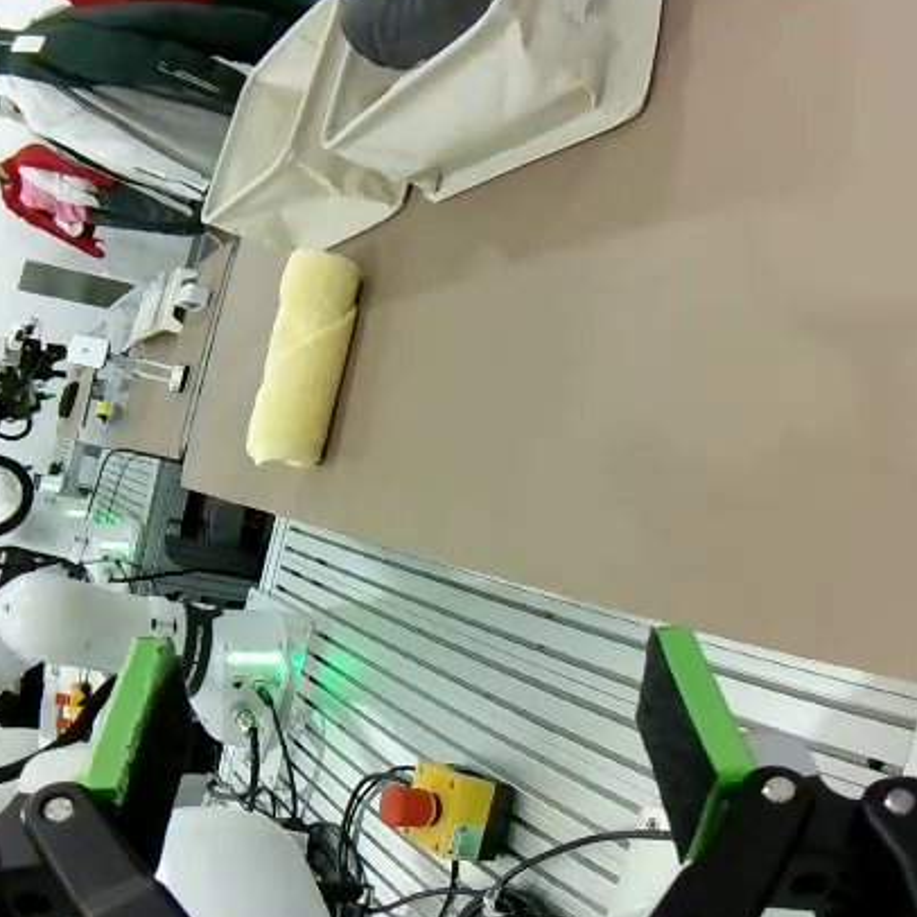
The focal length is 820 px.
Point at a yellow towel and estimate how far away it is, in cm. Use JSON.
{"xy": [308, 355], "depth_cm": 78.5}
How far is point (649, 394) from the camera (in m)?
0.459
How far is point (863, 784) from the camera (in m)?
0.402
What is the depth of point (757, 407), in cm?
39.1
